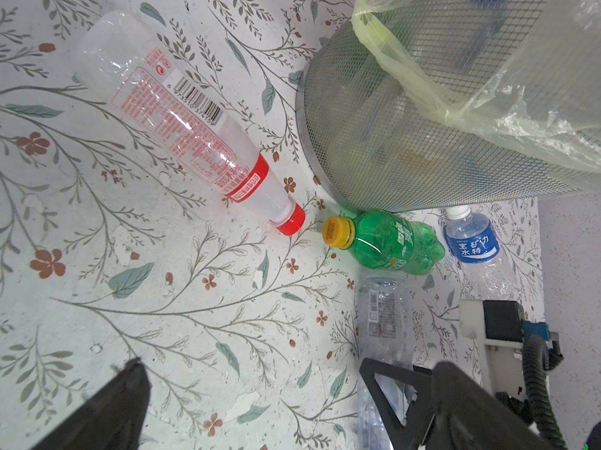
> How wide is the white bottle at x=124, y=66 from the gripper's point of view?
1.8 inches
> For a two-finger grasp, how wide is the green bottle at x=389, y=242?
2.2 inches
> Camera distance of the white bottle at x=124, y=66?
7.2 inches
